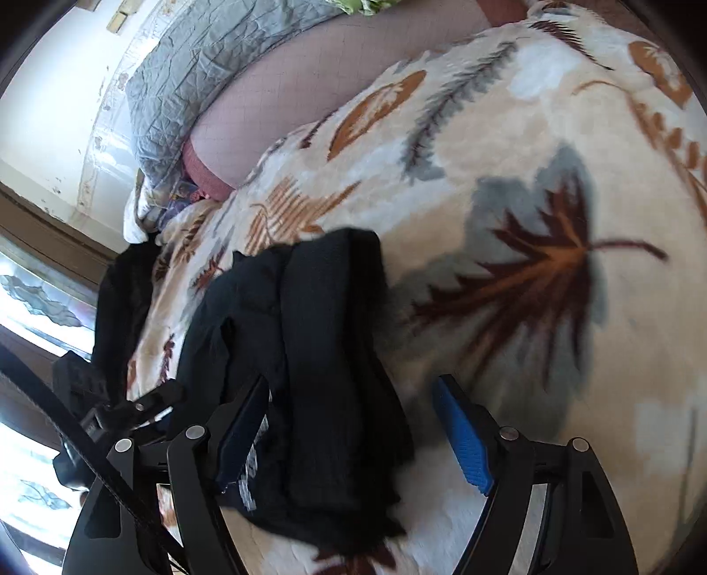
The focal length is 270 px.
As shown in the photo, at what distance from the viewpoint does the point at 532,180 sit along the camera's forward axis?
0.111 m

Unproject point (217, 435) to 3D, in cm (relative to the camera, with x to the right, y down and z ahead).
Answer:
(-4.0, 4.0, 7.0)

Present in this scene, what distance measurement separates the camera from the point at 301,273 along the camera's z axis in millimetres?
128

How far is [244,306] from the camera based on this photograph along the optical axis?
0.152 m

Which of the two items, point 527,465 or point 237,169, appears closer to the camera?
point 527,465

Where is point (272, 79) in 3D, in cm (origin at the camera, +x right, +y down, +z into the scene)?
(-13.4, -39.3, 34.0)

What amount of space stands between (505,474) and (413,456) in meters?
0.060

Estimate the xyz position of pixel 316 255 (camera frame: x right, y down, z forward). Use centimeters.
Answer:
(-1.6, -2.3, 12.7)

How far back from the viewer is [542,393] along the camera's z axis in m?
0.081

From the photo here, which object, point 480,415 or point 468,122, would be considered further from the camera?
point 468,122

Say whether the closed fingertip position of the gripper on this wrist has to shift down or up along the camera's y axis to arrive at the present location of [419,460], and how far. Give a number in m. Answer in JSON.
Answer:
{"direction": "down", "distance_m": 0.033}

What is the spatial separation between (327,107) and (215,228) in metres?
0.297

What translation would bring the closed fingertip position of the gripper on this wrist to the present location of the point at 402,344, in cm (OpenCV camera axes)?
(2.5, -1.7, 0.5)

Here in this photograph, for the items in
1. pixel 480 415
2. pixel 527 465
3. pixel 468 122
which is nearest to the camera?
pixel 527 465

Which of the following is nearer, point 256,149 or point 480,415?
point 480,415

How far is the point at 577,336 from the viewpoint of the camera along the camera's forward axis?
0.078 metres

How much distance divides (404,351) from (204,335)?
13.7 centimetres

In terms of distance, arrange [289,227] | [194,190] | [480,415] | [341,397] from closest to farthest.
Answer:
[480,415], [341,397], [289,227], [194,190]

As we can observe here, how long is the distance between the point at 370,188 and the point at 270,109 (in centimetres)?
36.3

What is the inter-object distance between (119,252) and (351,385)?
152.8cm

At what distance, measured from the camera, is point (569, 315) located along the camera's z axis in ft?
0.272

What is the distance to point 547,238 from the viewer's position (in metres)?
0.100

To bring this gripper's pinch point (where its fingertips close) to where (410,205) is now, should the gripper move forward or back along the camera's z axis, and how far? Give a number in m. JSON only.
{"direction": "forward", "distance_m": 0.034}

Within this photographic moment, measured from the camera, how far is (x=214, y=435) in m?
0.069

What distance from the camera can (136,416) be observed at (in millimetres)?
137

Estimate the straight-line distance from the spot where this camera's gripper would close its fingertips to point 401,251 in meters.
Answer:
0.078

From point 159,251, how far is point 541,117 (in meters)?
0.921
